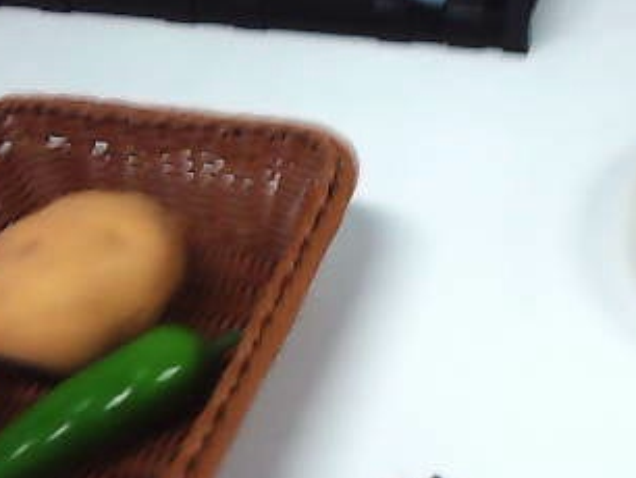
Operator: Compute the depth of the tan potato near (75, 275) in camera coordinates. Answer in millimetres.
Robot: 358
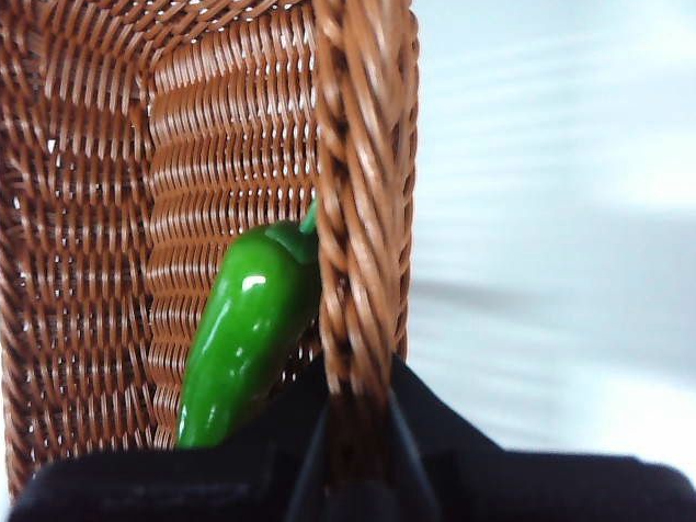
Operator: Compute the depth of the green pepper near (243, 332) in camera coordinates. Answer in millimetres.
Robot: 142
